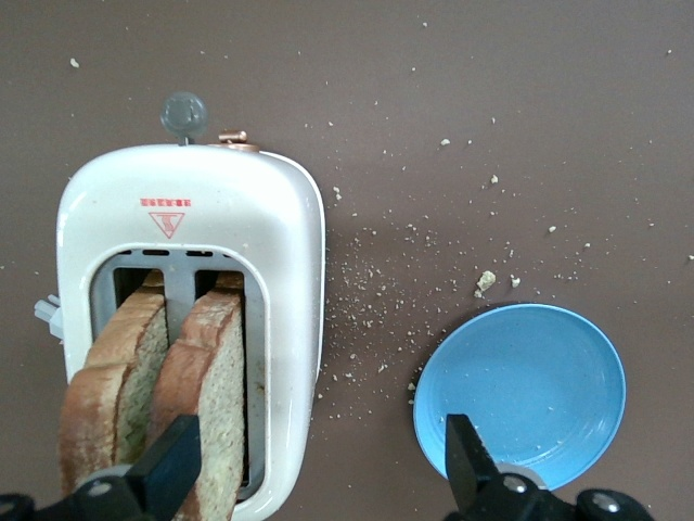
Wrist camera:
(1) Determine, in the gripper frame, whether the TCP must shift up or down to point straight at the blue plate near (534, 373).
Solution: down
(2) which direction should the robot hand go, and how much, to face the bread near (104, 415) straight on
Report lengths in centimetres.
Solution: left by 8.3cm and up by 0.6cm
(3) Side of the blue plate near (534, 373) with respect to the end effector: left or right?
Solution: right
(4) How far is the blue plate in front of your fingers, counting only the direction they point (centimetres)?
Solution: approx. 23.0cm
